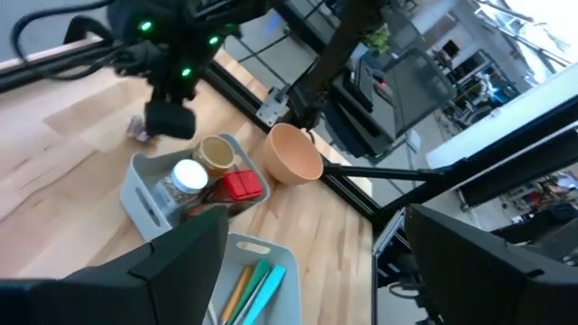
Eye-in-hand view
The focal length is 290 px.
Quick sanity check: is the jar located at (177, 189) closer than 20 in to the end effector tips? Reply YES or NO. -> YES
